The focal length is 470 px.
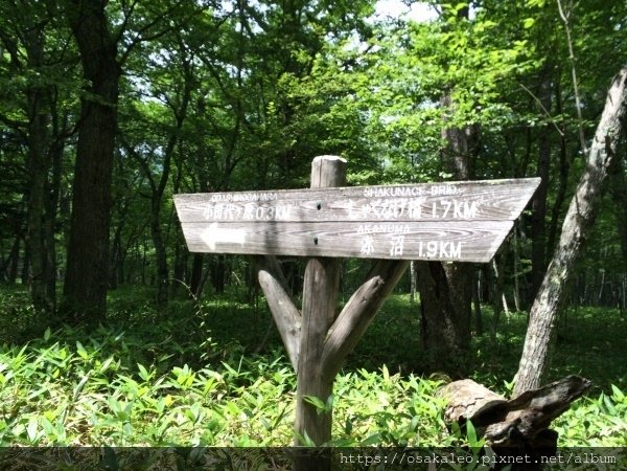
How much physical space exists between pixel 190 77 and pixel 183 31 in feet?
4.12

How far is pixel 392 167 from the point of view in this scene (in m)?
7.40

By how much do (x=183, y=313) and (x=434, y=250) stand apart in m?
7.44

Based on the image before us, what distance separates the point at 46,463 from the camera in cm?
281

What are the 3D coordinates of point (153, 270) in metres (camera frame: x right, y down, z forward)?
(-10.41, 2.27, 30.59)

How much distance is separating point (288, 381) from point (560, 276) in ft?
9.85

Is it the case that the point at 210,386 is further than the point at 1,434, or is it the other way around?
the point at 210,386

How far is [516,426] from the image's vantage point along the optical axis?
292cm

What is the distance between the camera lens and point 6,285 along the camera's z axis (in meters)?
17.8

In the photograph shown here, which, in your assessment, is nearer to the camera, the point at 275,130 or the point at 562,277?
the point at 562,277

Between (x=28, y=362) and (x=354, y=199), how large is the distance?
3.80 m

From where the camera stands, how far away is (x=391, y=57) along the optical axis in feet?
21.6

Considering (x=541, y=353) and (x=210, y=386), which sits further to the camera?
(x=541, y=353)

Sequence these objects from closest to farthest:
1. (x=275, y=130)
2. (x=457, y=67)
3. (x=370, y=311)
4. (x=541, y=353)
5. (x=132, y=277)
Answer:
1. (x=370, y=311)
2. (x=541, y=353)
3. (x=457, y=67)
4. (x=275, y=130)
5. (x=132, y=277)

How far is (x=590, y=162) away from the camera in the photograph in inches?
196

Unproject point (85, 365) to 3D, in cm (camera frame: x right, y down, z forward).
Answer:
(-207, 118, 427)

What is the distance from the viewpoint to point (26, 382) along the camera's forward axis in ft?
12.9

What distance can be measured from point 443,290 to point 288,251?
4.41m

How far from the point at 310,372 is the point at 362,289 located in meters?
0.59

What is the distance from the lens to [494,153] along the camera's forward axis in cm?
1109

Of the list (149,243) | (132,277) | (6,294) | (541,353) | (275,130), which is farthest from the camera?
(132,277)

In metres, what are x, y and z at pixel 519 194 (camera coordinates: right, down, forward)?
(0.90, -0.18, 2.05)

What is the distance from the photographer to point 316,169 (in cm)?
288
